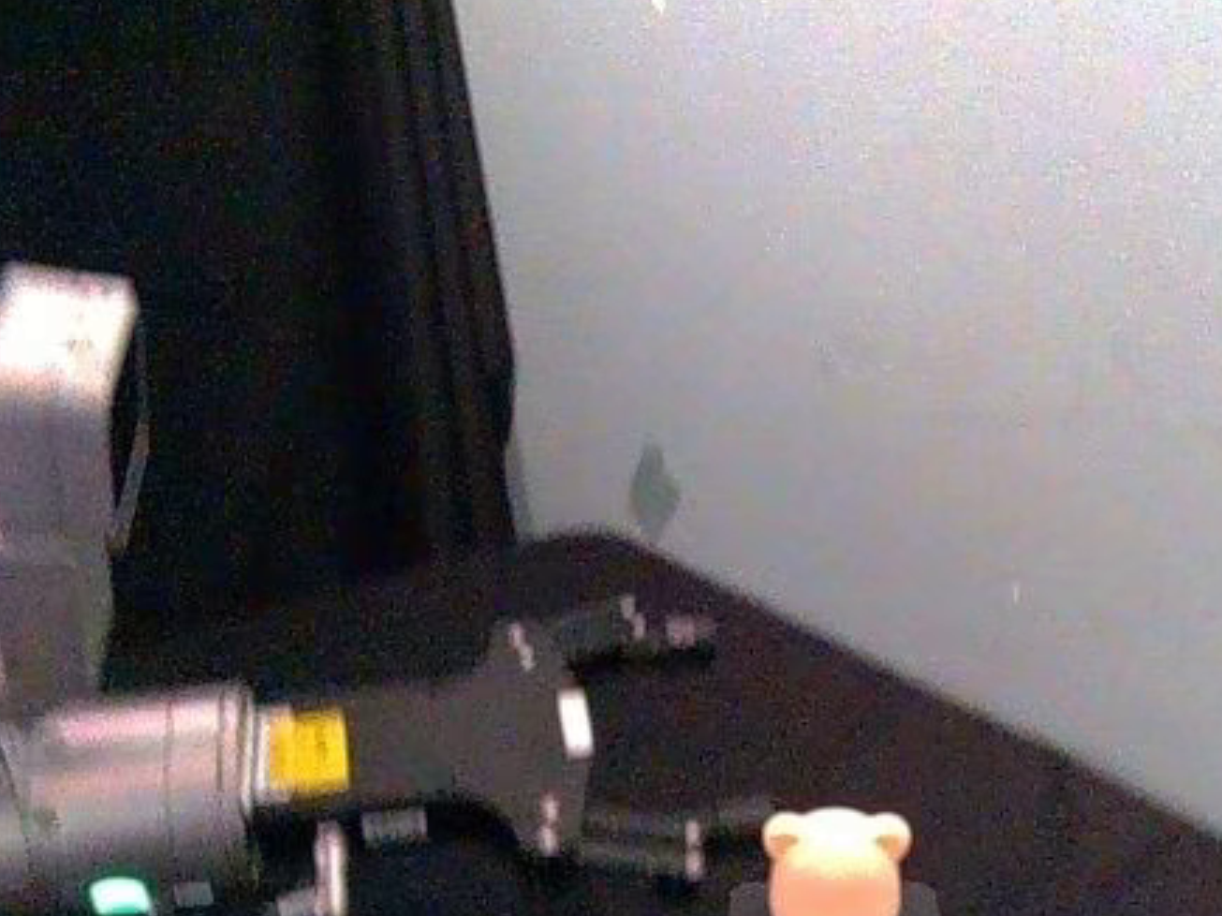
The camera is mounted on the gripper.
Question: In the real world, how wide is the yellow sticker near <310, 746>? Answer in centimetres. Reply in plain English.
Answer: The real width of the yellow sticker near <310, 746> is roughly 2.1 centimetres.

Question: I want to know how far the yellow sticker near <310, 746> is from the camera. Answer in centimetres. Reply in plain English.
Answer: The camera sees the yellow sticker near <310, 746> at a depth of 32.0 centimetres.

